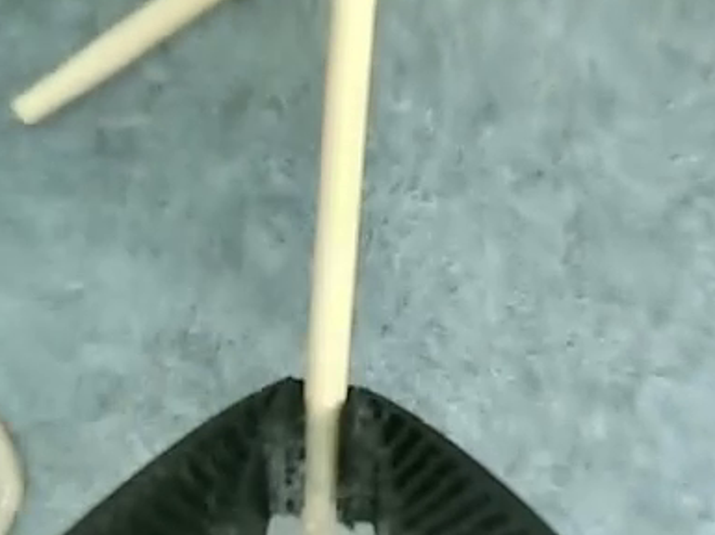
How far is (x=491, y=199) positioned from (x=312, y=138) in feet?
0.11

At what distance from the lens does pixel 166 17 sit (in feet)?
0.45

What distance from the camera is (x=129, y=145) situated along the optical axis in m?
0.14

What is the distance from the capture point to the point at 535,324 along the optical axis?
5.95 inches

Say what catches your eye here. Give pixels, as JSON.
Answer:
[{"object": "single chopstick", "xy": [348, 132]}]

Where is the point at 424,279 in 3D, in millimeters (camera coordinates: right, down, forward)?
(12, 2, 149)

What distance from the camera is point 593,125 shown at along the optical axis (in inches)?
5.64

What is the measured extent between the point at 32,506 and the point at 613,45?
0.433 ft

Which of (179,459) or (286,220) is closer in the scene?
(179,459)

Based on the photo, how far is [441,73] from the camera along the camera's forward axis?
0.461ft

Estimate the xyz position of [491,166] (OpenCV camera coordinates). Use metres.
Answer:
(0.023, -0.018, 0.144)

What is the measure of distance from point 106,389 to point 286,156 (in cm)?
5.3

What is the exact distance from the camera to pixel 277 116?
142 millimetres

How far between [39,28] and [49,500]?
84mm

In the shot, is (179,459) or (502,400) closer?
(179,459)

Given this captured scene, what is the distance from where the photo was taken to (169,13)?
136mm

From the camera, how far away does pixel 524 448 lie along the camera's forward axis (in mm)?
156
